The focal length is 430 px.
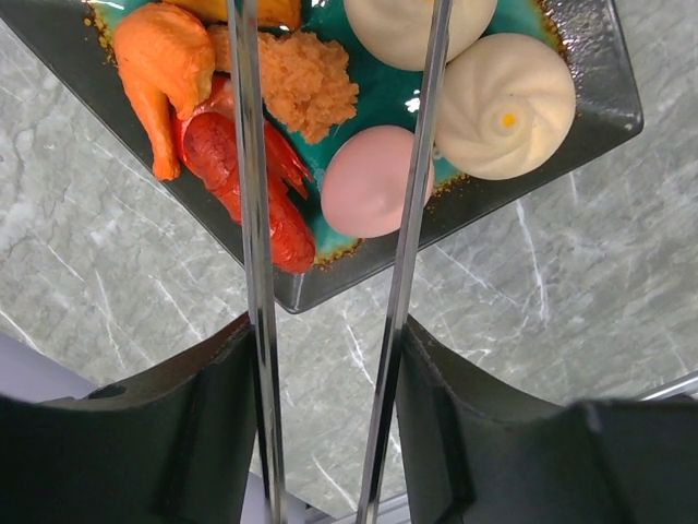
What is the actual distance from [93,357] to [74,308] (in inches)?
1.95

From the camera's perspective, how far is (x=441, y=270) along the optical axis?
0.882ft

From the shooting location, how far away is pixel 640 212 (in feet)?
0.791

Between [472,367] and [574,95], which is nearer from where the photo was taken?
[472,367]

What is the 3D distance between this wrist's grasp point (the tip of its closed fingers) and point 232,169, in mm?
81

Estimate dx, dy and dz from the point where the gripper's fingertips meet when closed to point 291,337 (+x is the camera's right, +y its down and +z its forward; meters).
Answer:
(-0.034, 0.035, 0.157)

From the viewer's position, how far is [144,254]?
0.270 m

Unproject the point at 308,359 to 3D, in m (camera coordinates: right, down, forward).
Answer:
(-0.029, 0.071, 0.319)

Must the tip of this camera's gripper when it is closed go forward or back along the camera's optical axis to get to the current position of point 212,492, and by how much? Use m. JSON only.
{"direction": "back", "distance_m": 0.061}

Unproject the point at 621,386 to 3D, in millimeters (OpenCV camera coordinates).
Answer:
(210, 94, 324)

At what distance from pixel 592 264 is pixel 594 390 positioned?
124mm

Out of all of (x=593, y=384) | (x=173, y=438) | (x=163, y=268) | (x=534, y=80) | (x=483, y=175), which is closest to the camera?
(x=173, y=438)

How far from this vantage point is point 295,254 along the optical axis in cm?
21.4

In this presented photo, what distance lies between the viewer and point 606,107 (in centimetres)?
18.9

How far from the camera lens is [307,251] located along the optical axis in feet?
0.716

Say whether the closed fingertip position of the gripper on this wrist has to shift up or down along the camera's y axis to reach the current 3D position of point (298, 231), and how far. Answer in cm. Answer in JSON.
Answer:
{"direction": "up", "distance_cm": 3.4}

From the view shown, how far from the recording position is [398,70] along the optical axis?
19.3 cm

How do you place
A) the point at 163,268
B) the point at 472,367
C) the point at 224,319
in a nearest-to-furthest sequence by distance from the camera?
the point at 472,367 < the point at 163,268 < the point at 224,319

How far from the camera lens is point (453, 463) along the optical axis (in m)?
0.063

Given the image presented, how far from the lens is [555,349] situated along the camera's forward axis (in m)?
0.304

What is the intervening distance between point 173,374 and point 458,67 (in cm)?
15.5

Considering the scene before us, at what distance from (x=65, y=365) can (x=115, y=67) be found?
0.827 feet

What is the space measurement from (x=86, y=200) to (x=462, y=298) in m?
0.239

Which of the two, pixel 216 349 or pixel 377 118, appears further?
pixel 377 118

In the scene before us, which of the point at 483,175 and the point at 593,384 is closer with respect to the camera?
the point at 483,175

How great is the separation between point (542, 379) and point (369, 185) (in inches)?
9.05

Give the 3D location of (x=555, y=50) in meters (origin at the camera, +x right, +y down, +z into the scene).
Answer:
(0.089, -0.091, 0.181)
